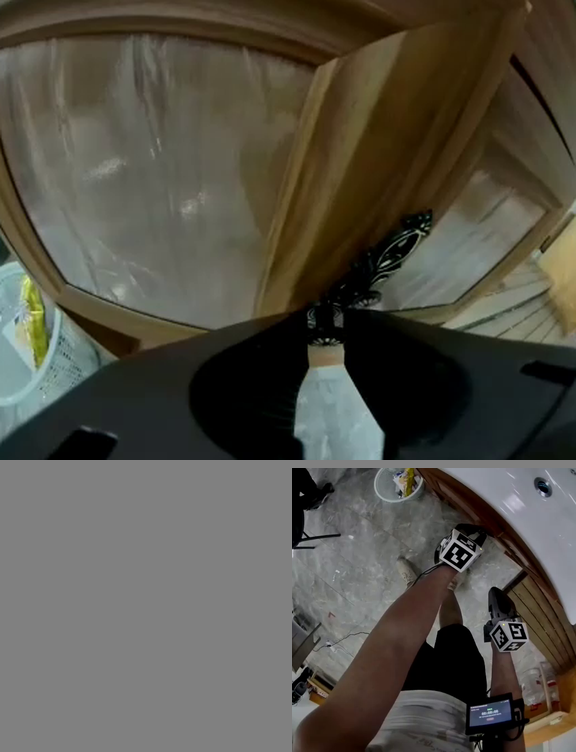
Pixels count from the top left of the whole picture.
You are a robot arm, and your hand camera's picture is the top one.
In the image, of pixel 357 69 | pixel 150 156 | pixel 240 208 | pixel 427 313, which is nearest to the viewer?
pixel 357 69

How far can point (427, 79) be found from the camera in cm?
5.2

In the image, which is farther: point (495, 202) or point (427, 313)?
point (427, 313)

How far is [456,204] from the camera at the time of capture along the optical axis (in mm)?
104

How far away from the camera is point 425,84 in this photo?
0.176 feet

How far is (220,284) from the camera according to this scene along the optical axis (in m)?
0.129

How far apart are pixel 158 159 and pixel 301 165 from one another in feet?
0.197

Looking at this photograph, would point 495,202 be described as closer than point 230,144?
No

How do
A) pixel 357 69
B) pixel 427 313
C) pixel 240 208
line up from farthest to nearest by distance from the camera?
pixel 427 313
pixel 240 208
pixel 357 69

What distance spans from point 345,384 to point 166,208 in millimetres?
648

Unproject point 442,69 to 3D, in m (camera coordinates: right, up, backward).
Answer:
(0.055, 0.060, -0.049)

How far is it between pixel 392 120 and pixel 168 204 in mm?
108

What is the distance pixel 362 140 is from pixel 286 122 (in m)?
0.029

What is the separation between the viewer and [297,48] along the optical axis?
0.050 meters

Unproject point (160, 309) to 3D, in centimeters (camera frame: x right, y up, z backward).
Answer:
(-10.2, -6.4, -15.1)

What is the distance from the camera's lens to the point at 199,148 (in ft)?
0.238

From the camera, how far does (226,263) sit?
118 millimetres

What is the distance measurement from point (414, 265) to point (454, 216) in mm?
55

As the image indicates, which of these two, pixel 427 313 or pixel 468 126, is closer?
pixel 468 126

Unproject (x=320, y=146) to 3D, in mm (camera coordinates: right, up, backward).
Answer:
(11, 31, -70)

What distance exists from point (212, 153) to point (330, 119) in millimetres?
52

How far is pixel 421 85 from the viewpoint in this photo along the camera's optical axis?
0.177ft

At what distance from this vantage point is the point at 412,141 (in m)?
0.069
